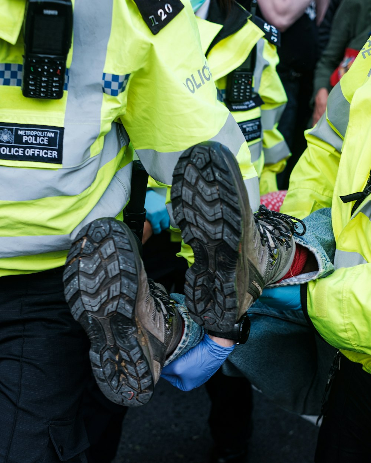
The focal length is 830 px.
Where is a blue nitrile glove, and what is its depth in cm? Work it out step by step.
Pixel: (196, 365)
Endpoints: (169, 381), (235, 344)
Span in pixels = sqrt((235 - 169)^2 + (381 - 344)^2) = 76 px
Real span ≈ 12.7 cm
Distance = focal length * real span / span in pixels = 830 * 12.7 / 76 = 138.7 cm
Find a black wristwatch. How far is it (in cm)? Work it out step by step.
Pixel: (236, 331)
Endpoints: (207, 333), (249, 327)
Span in pixels = sqrt((249 - 207)^2 + (333 - 327)^2) = 42 px
Real span ≈ 6.9 cm
Distance = focal length * real span / span in pixels = 830 * 6.9 / 42 = 136.4 cm
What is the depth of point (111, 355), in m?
1.248
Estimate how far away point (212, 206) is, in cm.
120.3
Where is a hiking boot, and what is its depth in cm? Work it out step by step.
Pixel: (225, 237)
Endpoints: (206, 143), (240, 318)
Span in pixels = sqrt((240 - 206)^2 + (318 - 143)^2) = 178 px
Real span ≈ 26.6 cm
Distance = focal length * real span / span in pixels = 830 * 26.6 / 178 = 124.0 cm
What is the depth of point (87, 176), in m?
1.286
